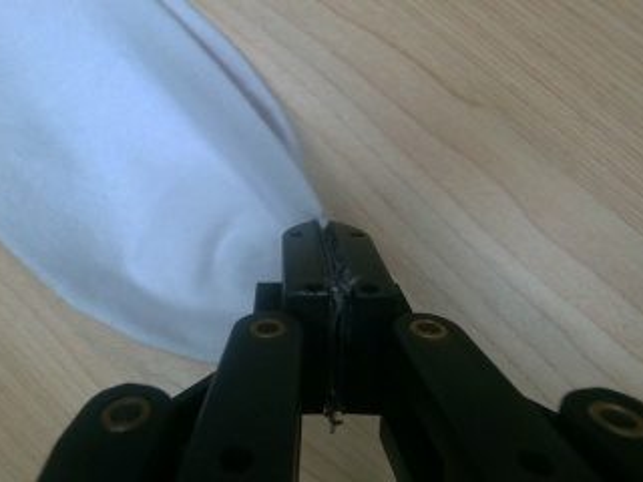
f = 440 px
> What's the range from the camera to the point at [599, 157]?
0.144 m
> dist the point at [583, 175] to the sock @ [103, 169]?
0.141 m
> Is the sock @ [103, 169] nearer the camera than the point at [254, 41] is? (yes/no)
yes
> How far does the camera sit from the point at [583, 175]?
0.142 m
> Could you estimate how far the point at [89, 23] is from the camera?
0.114 m
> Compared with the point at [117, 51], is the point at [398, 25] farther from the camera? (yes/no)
yes
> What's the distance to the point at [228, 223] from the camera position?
0.108 m
